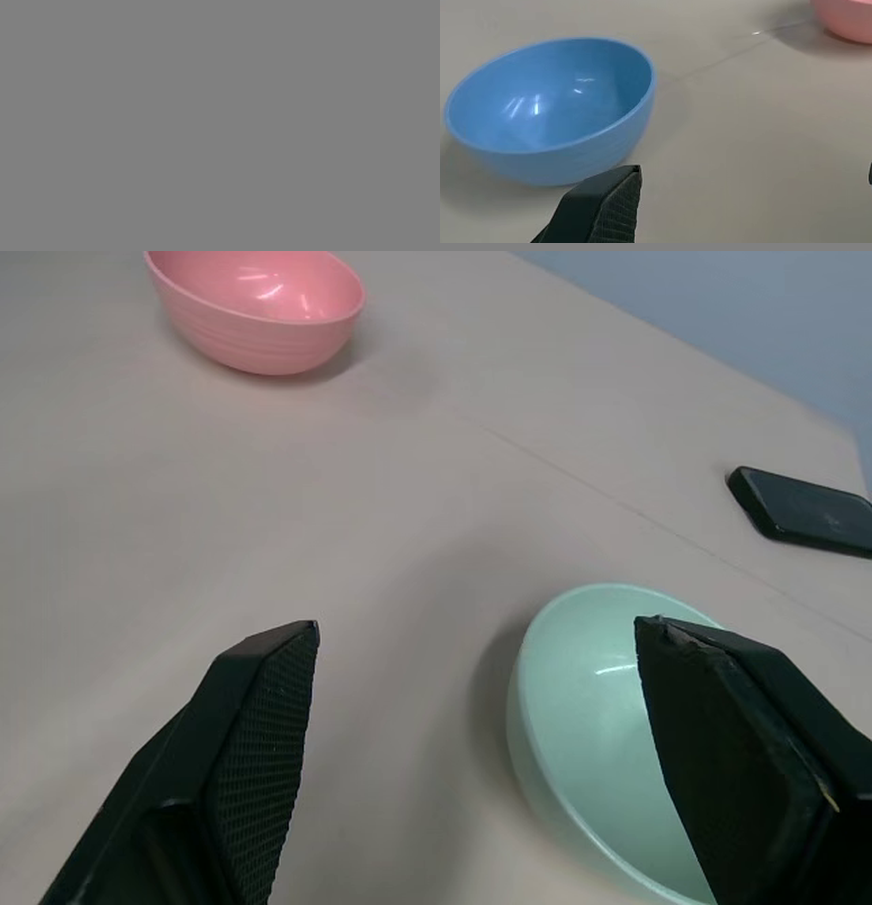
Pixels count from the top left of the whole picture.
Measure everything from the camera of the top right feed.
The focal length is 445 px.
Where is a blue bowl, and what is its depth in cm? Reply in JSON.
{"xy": [549, 108], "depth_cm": 33.6}
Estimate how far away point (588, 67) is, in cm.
34.3
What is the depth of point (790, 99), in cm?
36.0
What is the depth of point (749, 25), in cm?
46.2
